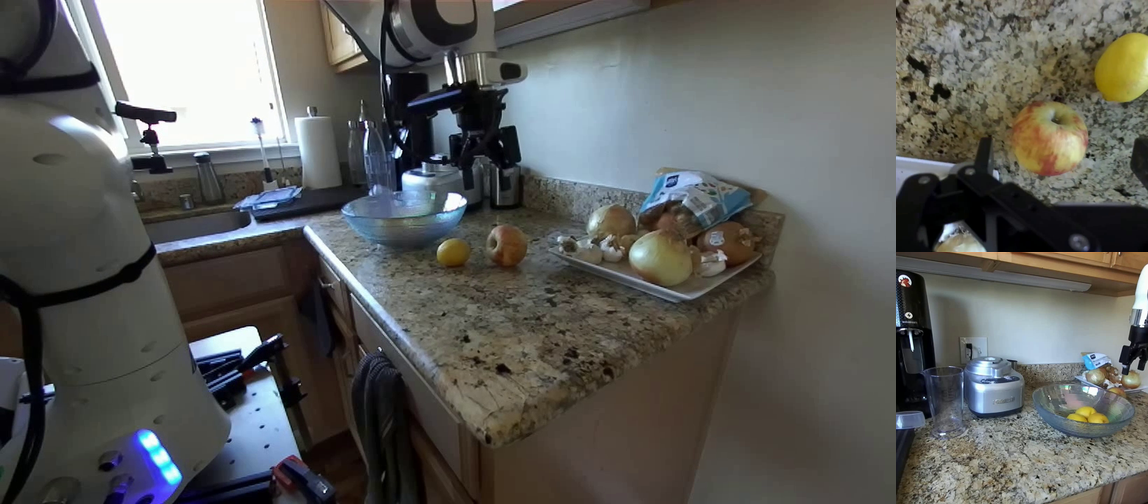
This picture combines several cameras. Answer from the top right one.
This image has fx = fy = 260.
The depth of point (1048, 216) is 8.0 centimeters.
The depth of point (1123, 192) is 36.1 centimeters.
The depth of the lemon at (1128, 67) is 24.2 centimeters.
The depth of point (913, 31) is 29.3 centimeters.
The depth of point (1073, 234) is 7.2 centimeters.
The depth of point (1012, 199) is 9.0 centimeters.
